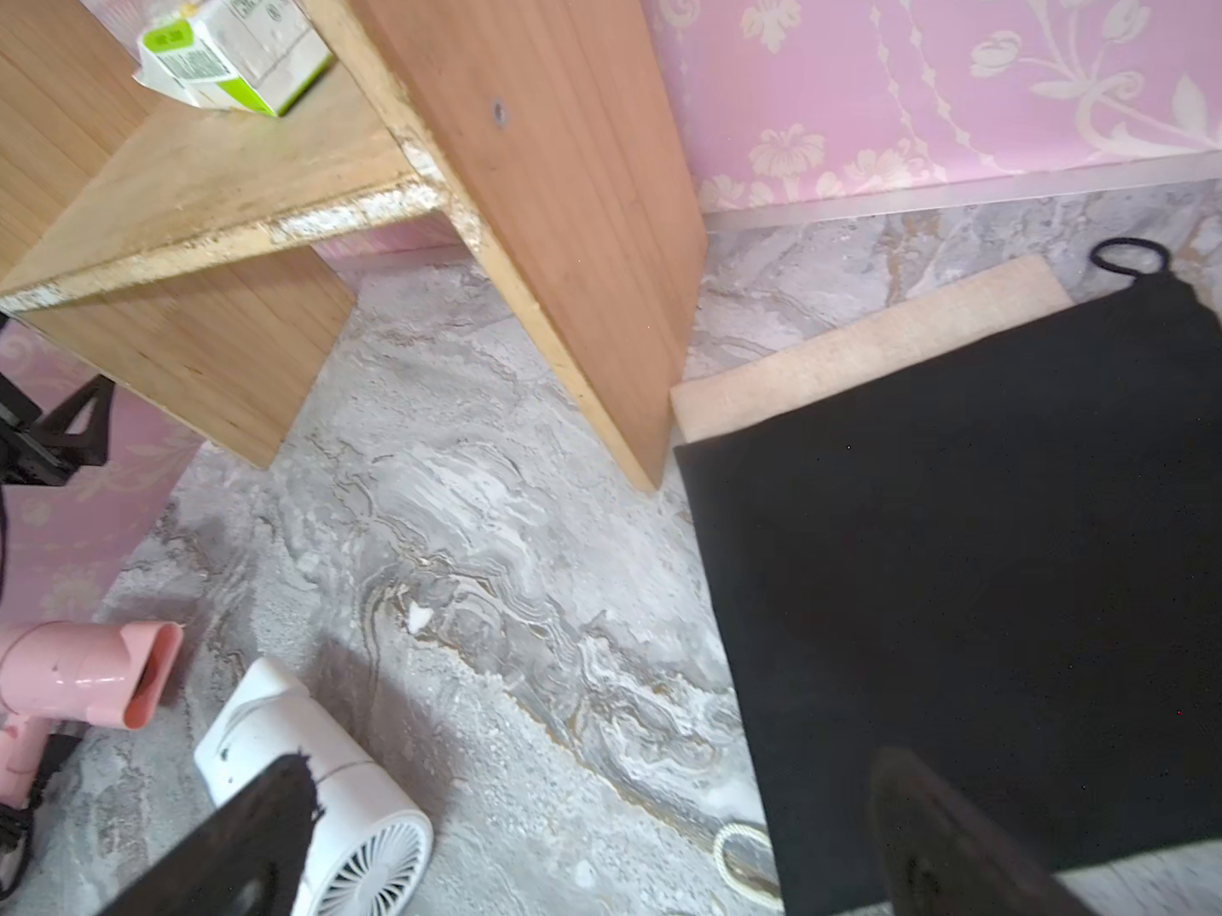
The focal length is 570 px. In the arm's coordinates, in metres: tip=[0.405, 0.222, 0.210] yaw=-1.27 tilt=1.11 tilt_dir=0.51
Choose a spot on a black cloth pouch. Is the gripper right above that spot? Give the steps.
Black cloth pouch: at (1052, 566)
Spot straight below the gripper: (764, 851)
Offset right in the picture: about 0.132 m
Offset up in the picture: about 0.089 m
Picture right, in the arm's axes = (cos(yaw), sin(yaw)) = (cos(-1.27), sin(-1.27)) = (0.296, -0.955)
Picture up, in the arm's axes = (-sin(yaw), cos(yaw)) = (0.955, 0.296)
Move = offset right * picture right + offset up * picture up = 0.132 * (0.296, -0.955) + 0.089 * (0.955, 0.296) = (0.124, -0.100) m
Target = tip + move = (0.405, 0.222) + (0.124, -0.100) = (0.529, 0.122) m
Length of the move = sqrt(0.124^2 + (-0.100)^2) = 0.159 m
Lined up (within 0.02 m)? 0.159 >= 0.02, so no
